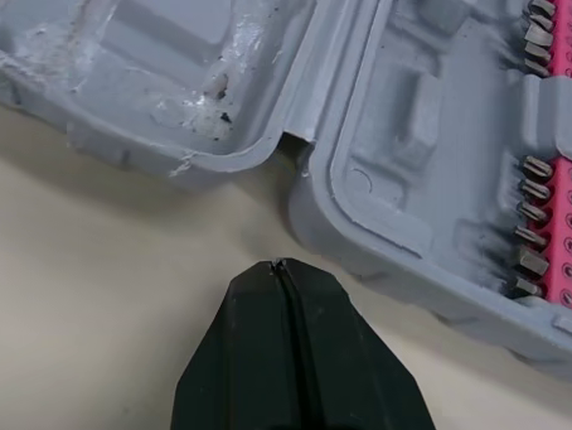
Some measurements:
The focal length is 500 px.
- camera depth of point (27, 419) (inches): 3.4
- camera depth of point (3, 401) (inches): 3.4
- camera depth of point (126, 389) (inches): 3.8
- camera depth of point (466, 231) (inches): 5.5
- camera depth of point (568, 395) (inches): 5.4
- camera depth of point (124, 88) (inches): 4.4
